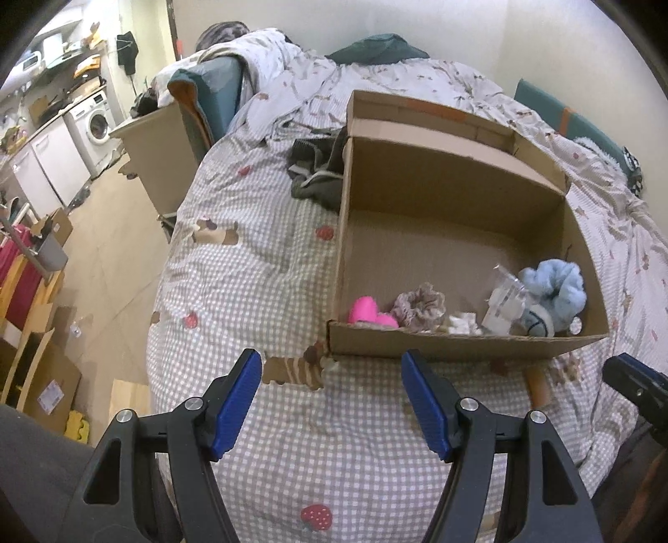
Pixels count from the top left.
depth of pixel <279, 374>: 21.5 cm
pixel <312, 90> depth estimate: 65.6 cm
which farther pixel <431, 100> vs pixel <160, 331>: pixel <431, 100>
camera depth of pixel <296, 220>: 32.8 cm
